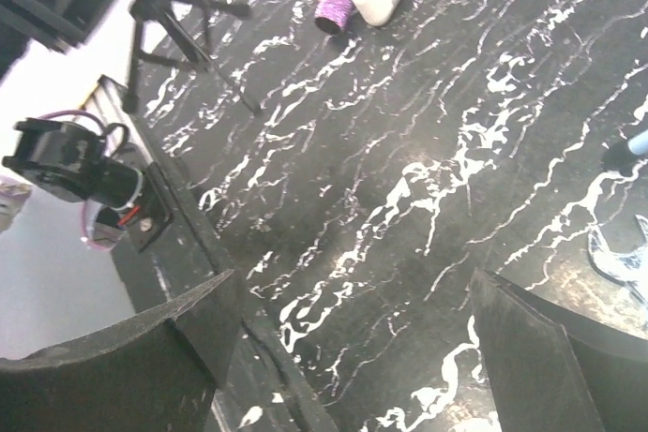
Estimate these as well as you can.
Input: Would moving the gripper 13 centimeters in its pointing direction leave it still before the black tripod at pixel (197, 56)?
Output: yes
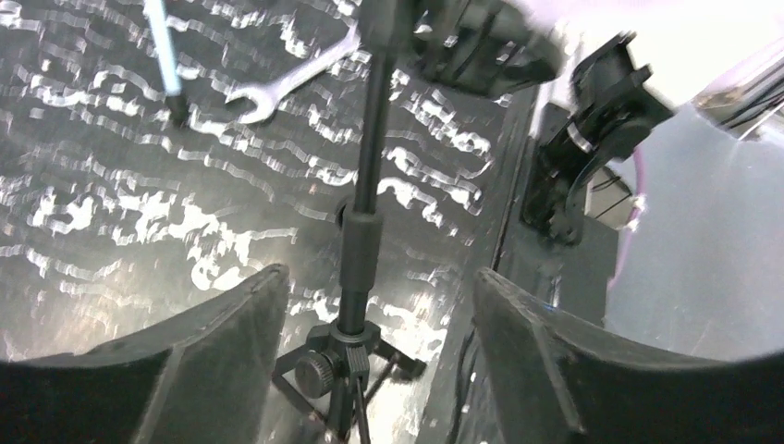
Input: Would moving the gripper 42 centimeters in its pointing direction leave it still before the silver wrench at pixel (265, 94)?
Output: no
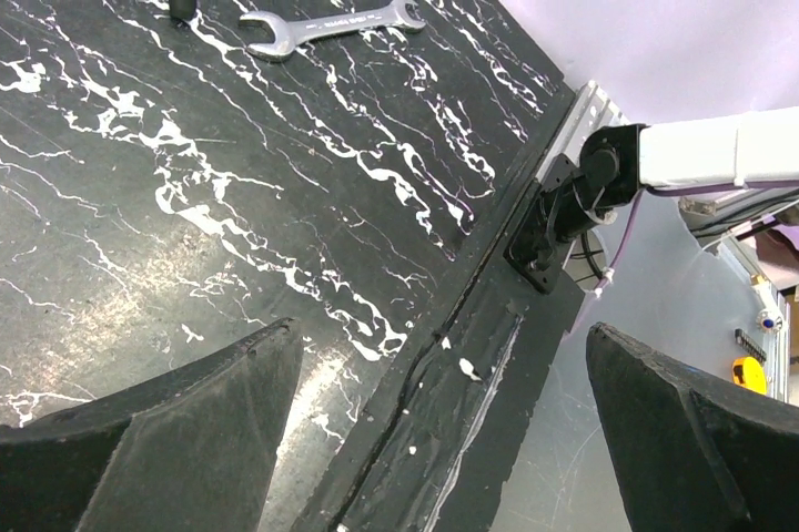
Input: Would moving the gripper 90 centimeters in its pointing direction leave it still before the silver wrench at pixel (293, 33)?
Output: no
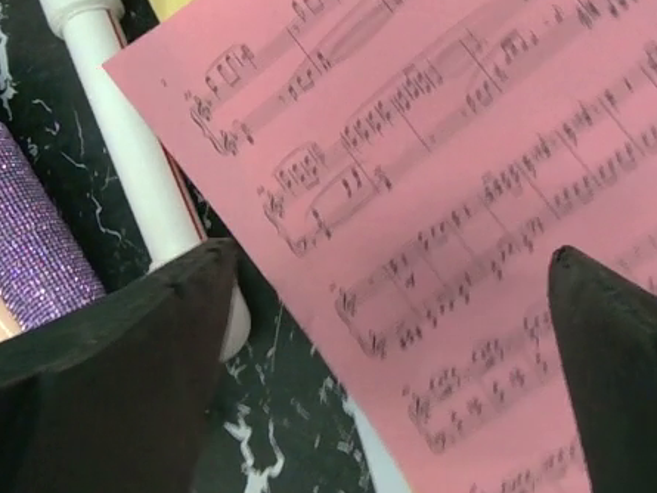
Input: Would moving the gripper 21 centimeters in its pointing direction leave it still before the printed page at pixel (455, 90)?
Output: no
